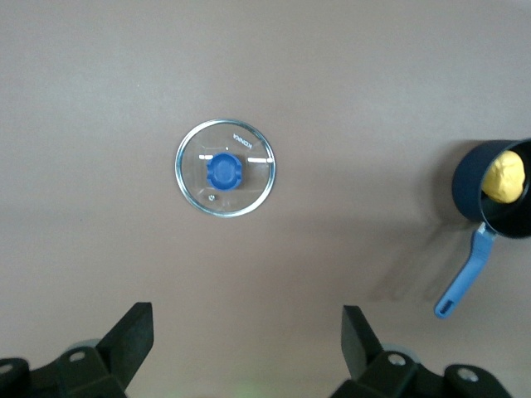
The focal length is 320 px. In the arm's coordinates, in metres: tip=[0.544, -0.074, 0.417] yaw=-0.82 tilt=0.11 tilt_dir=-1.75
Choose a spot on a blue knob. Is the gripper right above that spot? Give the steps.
Blue knob: pixel (224, 167)
Where the gripper would land: (246, 196)
Error right in the image ≈ -0.033 m
Error up in the image ≈ 0.055 m
Image right, in the arm's axes = (cos(yaw), sin(yaw)) = (cos(-0.82), sin(-0.82)) = (0.682, -0.731)
Image up, in the arm's axes = (-sin(yaw), cos(yaw)) = (0.731, 0.682)
Move = error right × image right + error up × image up = -0.033 × (0.682, -0.731) + 0.055 × (0.731, 0.682) = (0.018, 0.062) m
New position = tip + move = (0.544, -0.074) + (0.018, 0.062) = (0.562, -0.012) m
Length of the move = √(0.018² + 0.062²) = 0.065 m
Lined up (within 0.02 m)? 0.065 ≥ 0.02, so no
